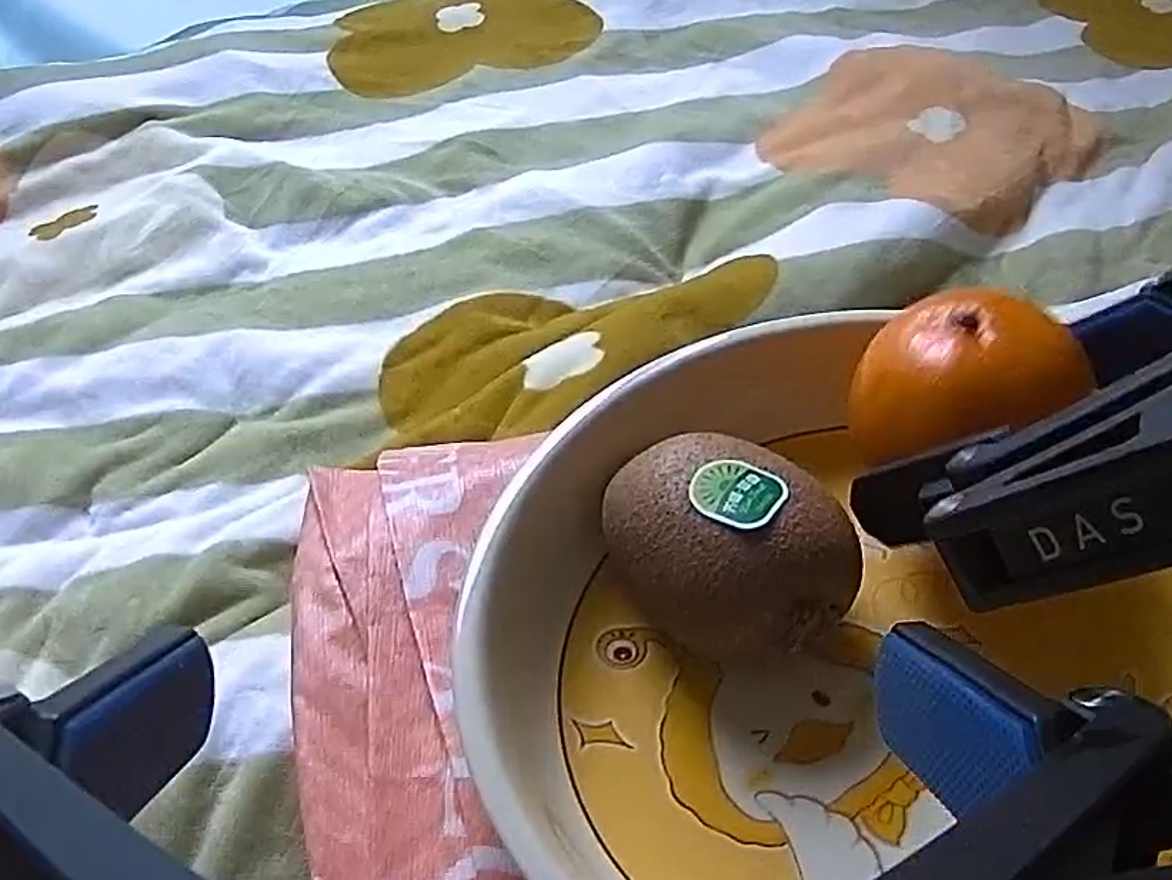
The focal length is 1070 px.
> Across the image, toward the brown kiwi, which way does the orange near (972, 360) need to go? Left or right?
left
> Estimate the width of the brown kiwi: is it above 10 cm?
no
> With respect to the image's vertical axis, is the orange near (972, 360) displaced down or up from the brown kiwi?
up
